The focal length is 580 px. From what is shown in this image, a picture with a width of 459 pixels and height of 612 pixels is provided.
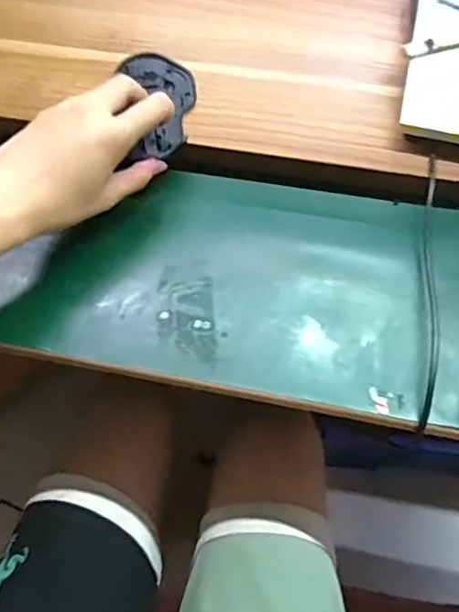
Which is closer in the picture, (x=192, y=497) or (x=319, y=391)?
(x=319, y=391)

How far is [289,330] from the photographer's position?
1.362ft

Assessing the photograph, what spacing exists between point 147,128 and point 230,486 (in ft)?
1.155

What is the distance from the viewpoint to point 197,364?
40.7cm

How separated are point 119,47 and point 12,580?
0.467 meters

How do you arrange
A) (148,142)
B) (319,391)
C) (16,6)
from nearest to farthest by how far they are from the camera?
(319,391) < (148,142) < (16,6)

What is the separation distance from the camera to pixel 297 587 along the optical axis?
481 millimetres

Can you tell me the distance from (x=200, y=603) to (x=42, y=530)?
0.472ft

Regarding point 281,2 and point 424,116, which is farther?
point 281,2

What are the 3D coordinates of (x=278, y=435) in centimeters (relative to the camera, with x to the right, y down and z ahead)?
(4.7, 12.5, 58.1)

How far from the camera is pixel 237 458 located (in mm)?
571

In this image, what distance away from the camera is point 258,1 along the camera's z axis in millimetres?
555

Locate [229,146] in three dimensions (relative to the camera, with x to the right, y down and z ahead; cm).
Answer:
(0.0, -12.8, 44.9)

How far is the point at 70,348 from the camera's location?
1.446 feet

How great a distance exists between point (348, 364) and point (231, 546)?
0.635 ft

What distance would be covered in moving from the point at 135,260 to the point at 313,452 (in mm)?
285

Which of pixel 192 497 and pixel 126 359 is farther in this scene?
pixel 192 497

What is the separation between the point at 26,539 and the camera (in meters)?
0.503

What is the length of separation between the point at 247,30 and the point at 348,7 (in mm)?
105

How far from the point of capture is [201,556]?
51.3 cm

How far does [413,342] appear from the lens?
41.3 centimetres

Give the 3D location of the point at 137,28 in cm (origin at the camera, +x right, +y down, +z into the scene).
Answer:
(-8.7, -26.2, 51.9)

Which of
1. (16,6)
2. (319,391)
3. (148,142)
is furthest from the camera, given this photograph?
(16,6)
